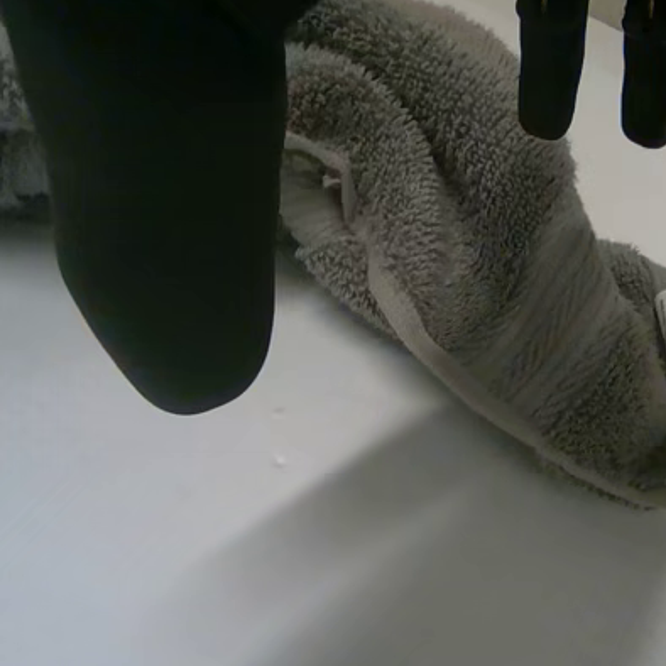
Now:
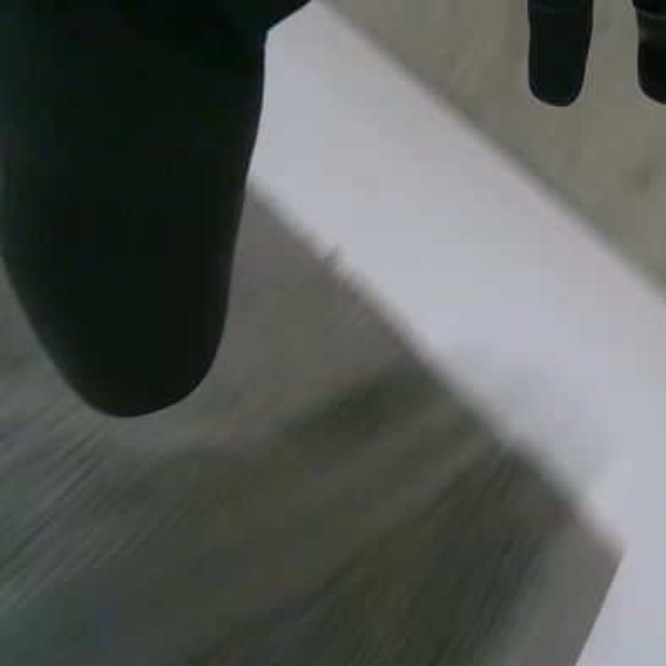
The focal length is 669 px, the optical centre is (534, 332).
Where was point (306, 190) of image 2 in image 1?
[658, 221]
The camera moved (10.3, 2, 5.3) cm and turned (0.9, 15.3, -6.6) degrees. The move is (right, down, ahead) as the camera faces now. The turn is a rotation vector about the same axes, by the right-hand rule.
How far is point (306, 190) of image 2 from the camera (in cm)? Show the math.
Match in image 1: (658, 221)
Lens distortion: small
Corrected for the turn = (658, 221) rotated by (-0.9, -15.3, 6.6) degrees = (489, 238)
Parallax in x = 489 − 306 = 183 px
Pixels from centre = 489 − 534 = -45 px
Depth = (focal length × move right − pixels from centre × move ahead) / parallax = (669 × 10.3 − (-45) × 5.3) / 183 = (6890.7 − (-238.5)) / 183 = 7129.2 / 183 = 39.0 cm
